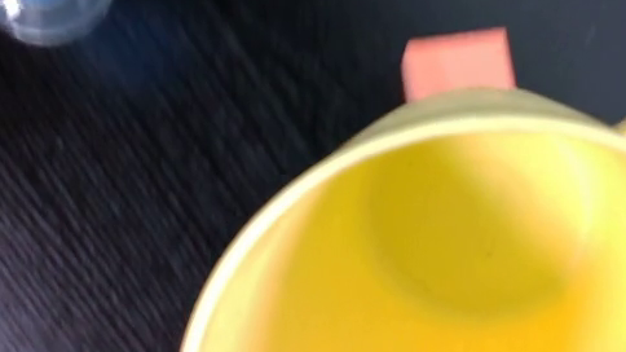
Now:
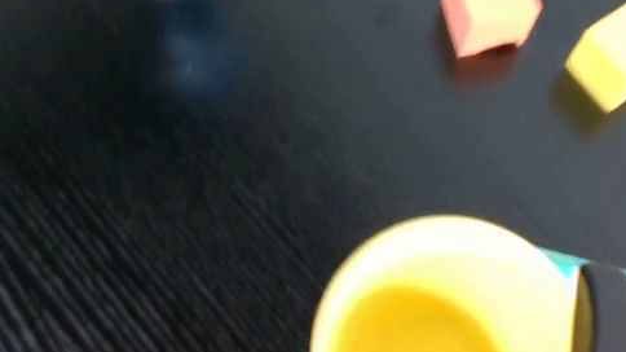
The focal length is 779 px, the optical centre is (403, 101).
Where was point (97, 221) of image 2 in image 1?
out of view
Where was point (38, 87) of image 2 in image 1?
out of view
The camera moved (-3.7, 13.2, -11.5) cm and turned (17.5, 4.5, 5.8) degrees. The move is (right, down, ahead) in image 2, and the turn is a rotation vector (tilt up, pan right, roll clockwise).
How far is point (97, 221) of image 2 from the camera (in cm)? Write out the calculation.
In image 1: out of view, so can't triangulate
Depth: about 35.6 cm
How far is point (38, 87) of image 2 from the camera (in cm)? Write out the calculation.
In image 1: out of view, so can't triangulate
Depth: about 37.9 cm
